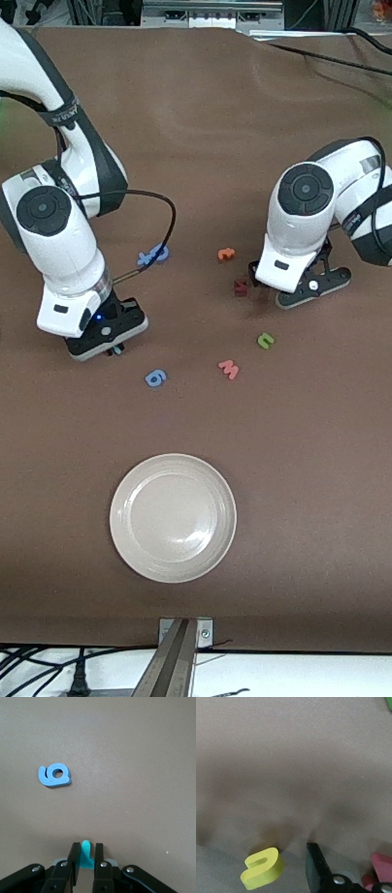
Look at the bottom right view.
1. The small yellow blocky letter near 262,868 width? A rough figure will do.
3 centimeters.
